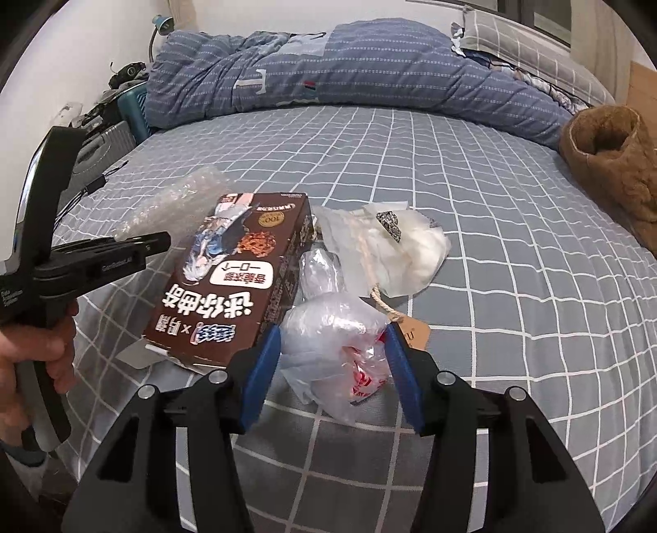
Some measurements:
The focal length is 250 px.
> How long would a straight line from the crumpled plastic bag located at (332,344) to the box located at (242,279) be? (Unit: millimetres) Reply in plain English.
The distance of the crumpled plastic bag located at (332,344) from the box located at (242,279) is about 78 millimeters.
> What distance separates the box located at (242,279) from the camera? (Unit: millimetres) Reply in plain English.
The distance between the lens and the box located at (242,279) is 151 millimeters.
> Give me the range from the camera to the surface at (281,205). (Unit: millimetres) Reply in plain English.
The depth of the surface at (281,205) is 196 millimeters.
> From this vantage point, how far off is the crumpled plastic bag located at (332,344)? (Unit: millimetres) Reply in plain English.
The distance from the camera to the crumpled plastic bag located at (332,344) is 104 millimeters.
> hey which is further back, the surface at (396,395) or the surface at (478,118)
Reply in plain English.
Looking at the surface at (396,395) and the surface at (478,118), the one further back is the surface at (478,118).
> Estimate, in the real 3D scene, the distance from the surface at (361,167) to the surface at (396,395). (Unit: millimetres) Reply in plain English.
A string stretched from the surface at (361,167) to the surface at (396,395) would measure 307 millimeters.
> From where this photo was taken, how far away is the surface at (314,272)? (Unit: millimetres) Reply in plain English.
From where the picture was taken, the surface at (314,272) is about 151 millimeters away.
